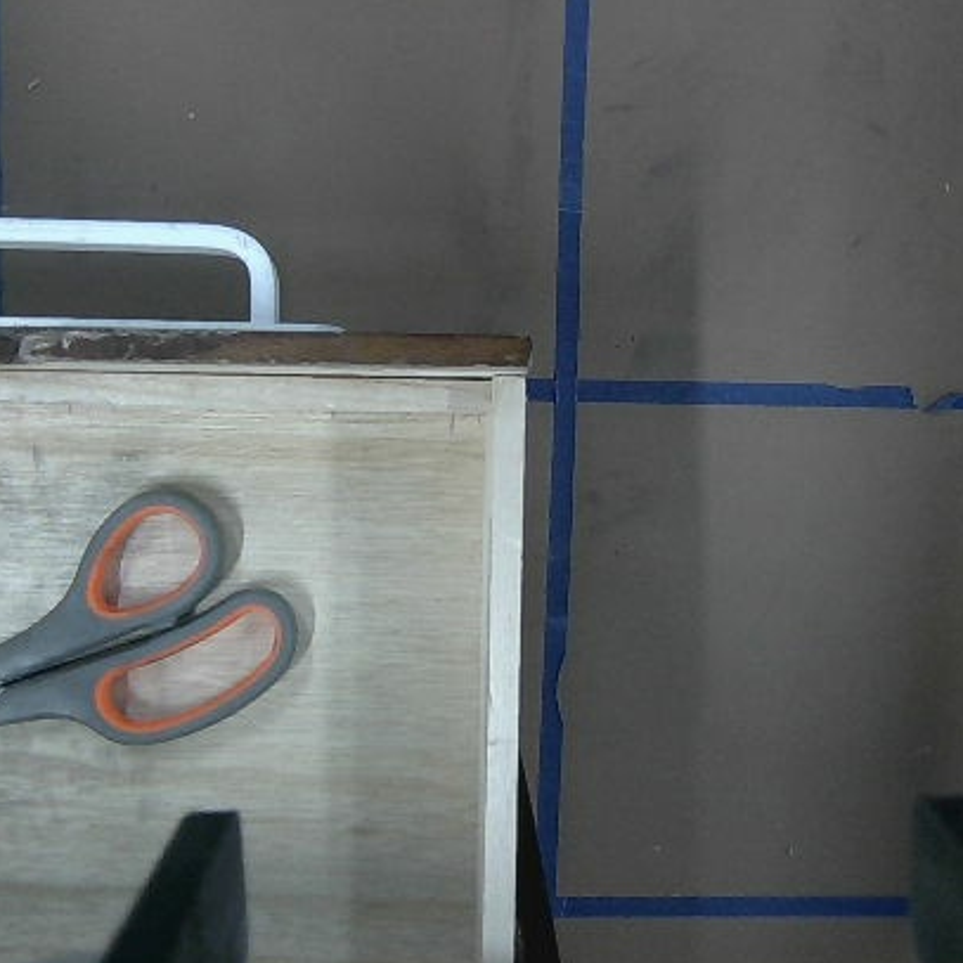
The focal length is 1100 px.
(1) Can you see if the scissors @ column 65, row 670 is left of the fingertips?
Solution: yes
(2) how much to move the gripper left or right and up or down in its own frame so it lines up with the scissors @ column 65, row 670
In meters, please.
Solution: 0.151 left and 0.041 down
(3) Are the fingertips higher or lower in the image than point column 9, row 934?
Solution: higher
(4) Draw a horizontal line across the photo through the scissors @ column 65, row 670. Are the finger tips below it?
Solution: yes
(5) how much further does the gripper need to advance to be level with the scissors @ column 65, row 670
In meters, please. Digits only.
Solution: 0.190
